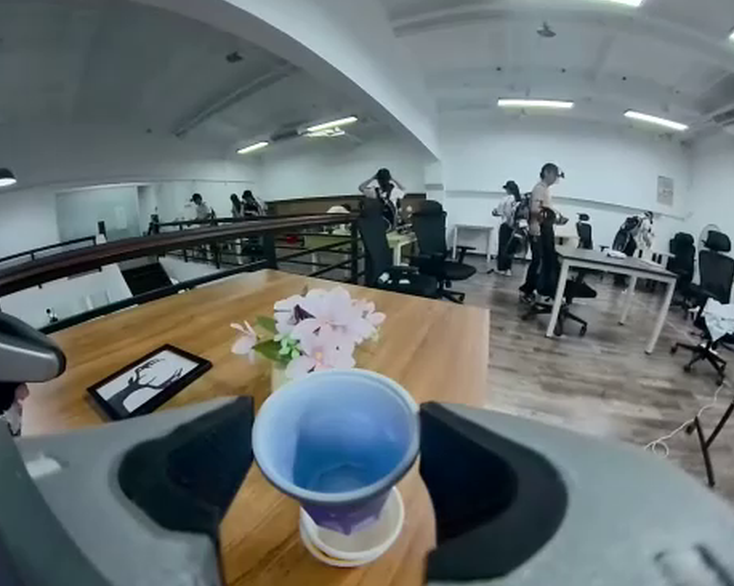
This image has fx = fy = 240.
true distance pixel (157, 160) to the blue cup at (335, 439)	6.87 metres
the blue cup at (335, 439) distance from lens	0.11 metres
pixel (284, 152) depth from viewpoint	5.70 metres
